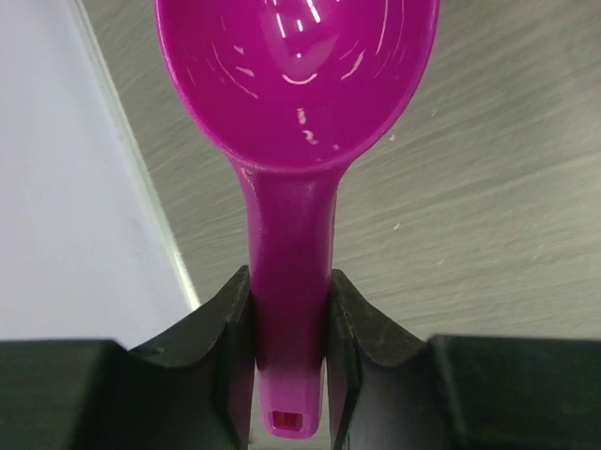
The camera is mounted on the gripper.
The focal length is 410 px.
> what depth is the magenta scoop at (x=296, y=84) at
Somewhere near 9.4 centimeters.
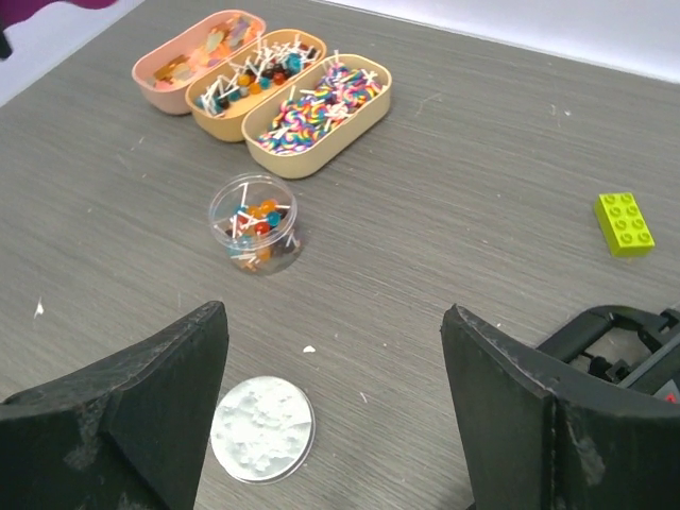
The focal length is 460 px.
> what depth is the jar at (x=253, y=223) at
Somewhere near 45.4 centimeters.
